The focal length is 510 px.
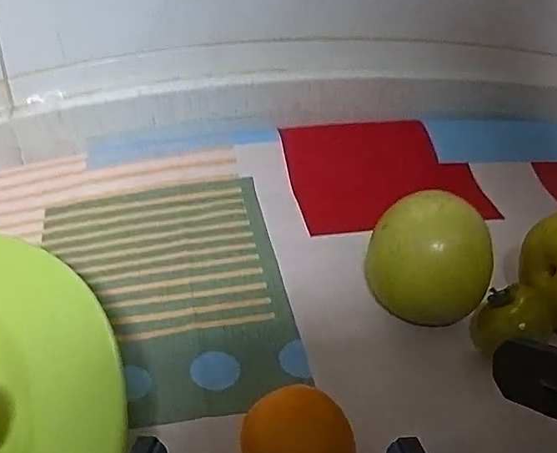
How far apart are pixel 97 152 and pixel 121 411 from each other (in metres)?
0.174

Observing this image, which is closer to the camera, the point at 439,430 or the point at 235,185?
the point at 439,430

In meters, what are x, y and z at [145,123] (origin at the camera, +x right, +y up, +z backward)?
(-0.072, 0.059, -0.273)

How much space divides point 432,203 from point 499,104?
175mm

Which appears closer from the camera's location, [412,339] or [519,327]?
[519,327]

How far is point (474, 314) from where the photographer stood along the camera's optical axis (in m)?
0.184

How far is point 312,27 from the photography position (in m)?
0.280

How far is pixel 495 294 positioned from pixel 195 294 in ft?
0.377

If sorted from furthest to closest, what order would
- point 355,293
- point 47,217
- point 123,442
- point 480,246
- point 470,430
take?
point 47,217 > point 355,293 > point 480,246 > point 470,430 > point 123,442

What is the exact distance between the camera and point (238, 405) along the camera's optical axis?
159mm

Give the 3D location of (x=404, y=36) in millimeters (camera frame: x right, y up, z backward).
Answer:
(76, 118, -292)

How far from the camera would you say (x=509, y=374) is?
131mm

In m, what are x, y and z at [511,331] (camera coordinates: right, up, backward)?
(0.082, -0.034, -0.163)

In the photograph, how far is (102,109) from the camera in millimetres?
265

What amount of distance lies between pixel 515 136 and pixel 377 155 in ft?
0.346

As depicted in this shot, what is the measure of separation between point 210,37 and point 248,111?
0.048 m

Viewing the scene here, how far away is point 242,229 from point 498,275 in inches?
4.61

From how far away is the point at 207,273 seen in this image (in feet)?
0.685

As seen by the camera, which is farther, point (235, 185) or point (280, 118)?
point (280, 118)

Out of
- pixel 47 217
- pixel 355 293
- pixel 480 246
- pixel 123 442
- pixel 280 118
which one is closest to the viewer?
pixel 123 442

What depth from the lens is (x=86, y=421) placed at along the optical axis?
134 millimetres

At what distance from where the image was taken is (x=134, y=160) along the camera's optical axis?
265 mm

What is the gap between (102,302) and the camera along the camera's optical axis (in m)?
0.195
